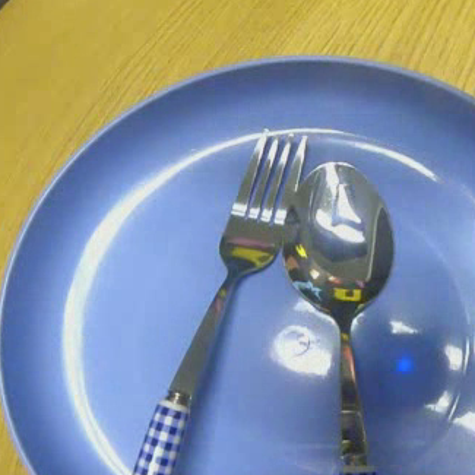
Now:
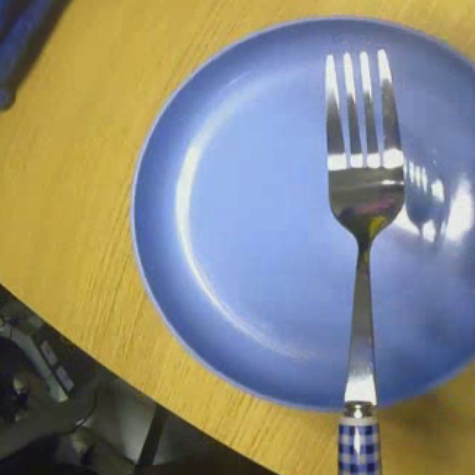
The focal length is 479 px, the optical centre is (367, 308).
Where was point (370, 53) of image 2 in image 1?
[334, 118]
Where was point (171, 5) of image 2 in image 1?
[79, 59]
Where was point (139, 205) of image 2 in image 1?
[9, 313]
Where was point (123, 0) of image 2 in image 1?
[25, 55]
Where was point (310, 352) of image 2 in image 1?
out of view
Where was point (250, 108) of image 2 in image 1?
[168, 188]
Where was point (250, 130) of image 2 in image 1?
[166, 220]
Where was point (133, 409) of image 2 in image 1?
out of view
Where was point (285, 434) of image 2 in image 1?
out of view
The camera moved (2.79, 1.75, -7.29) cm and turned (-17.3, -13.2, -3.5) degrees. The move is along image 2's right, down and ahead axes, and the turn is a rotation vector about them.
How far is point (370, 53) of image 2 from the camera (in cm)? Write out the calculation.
Same point in image 1: (334, 118)
Lens distortion: too large to triangulate
Depth ≈ 20.0 cm
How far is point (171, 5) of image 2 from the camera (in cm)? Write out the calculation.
Same point in image 1: (79, 59)
Lens distortion: too large to triangulate
Depth ≈ 22.9 cm
